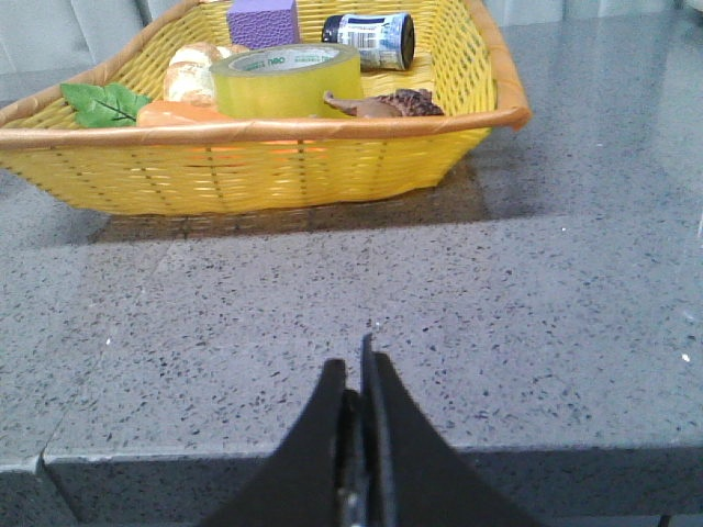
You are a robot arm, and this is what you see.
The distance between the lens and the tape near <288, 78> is 36.0 centimetres.
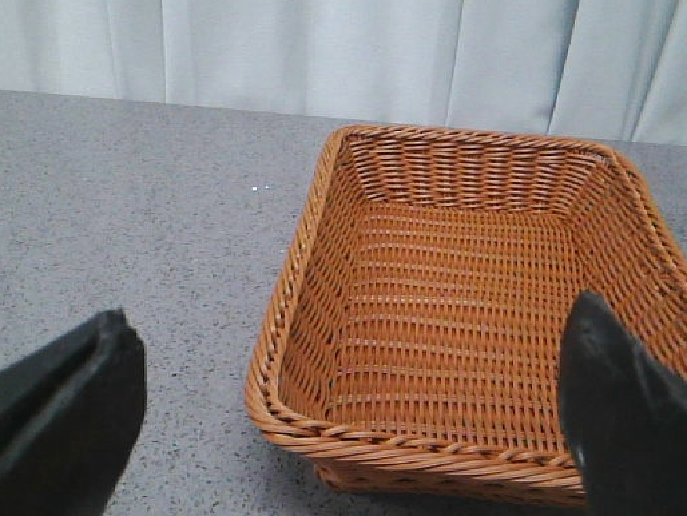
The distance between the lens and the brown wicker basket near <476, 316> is 43.4 centimetres.
